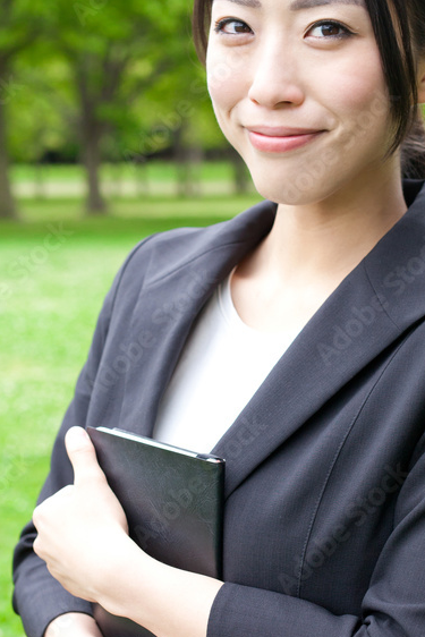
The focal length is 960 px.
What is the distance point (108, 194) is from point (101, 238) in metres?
26.5

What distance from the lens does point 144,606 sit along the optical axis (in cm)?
138

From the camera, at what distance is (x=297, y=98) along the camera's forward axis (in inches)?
54.3

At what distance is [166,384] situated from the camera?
1.65 meters

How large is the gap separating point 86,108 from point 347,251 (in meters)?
27.3

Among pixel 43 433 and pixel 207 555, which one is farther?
pixel 43 433

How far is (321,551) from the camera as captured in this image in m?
1.34

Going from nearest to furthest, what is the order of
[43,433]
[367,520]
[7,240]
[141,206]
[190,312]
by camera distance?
[367,520]
[190,312]
[43,433]
[7,240]
[141,206]

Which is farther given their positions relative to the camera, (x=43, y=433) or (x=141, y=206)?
(x=141, y=206)

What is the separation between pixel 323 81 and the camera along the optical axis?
1364 mm

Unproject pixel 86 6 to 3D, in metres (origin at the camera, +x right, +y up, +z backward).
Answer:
(-2.73, 6.78, -21.20)

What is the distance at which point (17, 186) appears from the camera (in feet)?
192

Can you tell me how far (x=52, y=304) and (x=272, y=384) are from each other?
12.2 meters

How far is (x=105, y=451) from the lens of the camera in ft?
5.07

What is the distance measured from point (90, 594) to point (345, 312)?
586mm

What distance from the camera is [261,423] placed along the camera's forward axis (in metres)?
1.42

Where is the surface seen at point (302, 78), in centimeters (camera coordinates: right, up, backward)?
(13, 34, -137)

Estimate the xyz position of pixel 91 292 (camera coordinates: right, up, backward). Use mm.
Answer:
(-1771, 371, -14174)

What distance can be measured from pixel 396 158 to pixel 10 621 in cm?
418

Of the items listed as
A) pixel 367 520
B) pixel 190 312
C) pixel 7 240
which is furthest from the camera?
pixel 7 240

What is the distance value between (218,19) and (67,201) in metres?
38.8

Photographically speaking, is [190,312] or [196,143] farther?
[196,143]

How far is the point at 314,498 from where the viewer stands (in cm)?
135
